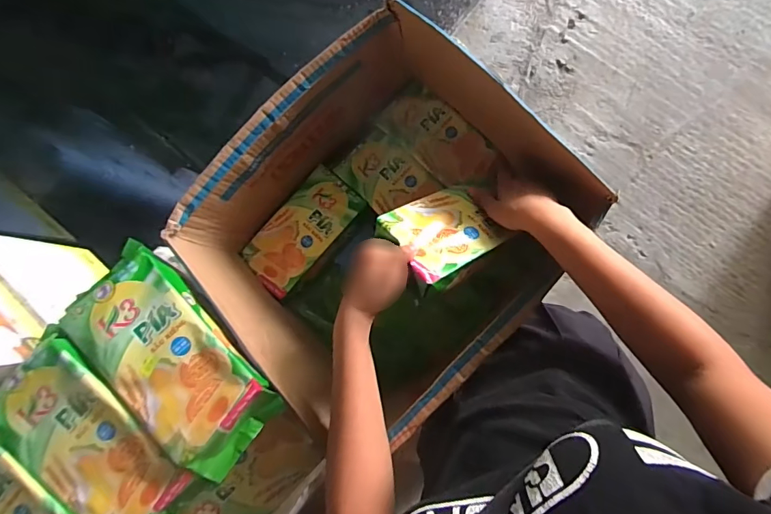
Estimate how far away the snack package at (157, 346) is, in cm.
46.3
